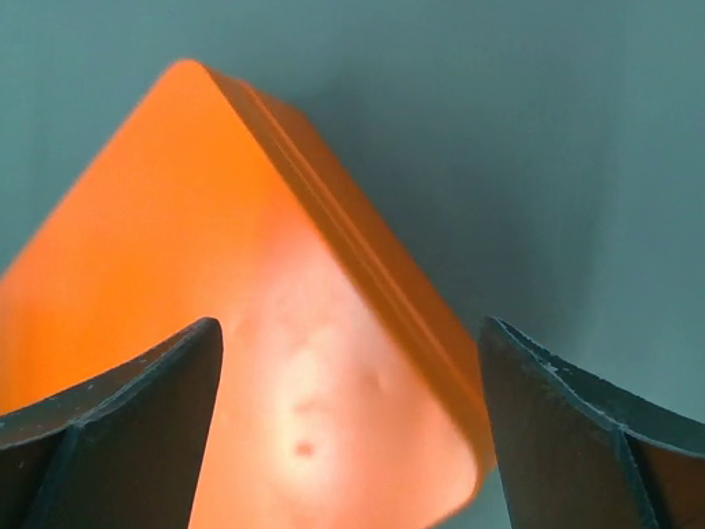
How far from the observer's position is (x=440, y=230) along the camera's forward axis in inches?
9.85

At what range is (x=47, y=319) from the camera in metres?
0.25

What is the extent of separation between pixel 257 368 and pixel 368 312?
0.05 m

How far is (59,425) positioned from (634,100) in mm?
229

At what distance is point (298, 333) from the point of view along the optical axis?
0.637ft

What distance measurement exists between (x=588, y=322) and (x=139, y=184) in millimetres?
196

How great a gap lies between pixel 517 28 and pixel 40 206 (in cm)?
31.6

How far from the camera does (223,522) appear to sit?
0.690ft

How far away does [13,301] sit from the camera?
0.26m

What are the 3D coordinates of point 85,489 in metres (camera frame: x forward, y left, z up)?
(0.076, 0.037, -0.032)

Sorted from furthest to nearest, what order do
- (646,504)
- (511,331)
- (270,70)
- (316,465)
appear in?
1. (270,70)
2. (316,465)
3. (511,331)
4. (646,504)

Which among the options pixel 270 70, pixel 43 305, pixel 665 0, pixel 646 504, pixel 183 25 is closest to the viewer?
pixel 646 504

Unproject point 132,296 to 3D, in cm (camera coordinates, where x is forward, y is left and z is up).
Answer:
(22.8, 9.3, -1.3)

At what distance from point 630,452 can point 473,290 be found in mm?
178

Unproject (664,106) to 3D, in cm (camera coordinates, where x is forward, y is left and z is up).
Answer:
(21.2, -12.6, 6.4)

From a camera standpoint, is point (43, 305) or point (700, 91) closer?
point (700, 91)

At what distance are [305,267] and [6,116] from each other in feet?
1.02

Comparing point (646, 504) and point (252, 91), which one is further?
point (252, 91)

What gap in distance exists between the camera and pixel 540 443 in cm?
10.0

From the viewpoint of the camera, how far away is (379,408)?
0.18 m

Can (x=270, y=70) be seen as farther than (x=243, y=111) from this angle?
Yes

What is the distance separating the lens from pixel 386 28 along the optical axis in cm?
26.2

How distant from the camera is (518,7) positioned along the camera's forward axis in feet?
0.77
